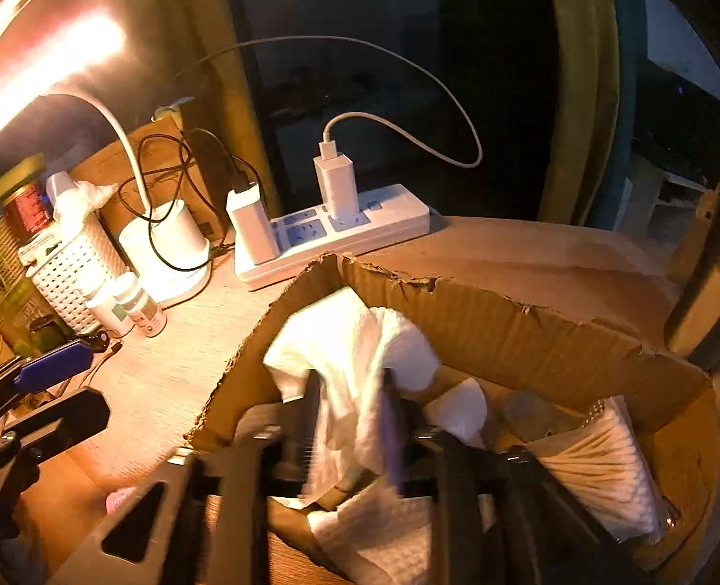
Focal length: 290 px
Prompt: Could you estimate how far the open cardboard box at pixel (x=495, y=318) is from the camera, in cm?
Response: Around 13.3 centimeters.

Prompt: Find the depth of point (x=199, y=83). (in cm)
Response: About 25.8 centimeters.

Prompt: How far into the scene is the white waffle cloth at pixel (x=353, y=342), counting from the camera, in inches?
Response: The depth is 4.7 inches.

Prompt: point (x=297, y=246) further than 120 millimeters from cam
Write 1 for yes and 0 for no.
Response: 1

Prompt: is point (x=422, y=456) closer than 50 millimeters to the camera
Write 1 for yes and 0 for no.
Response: 0

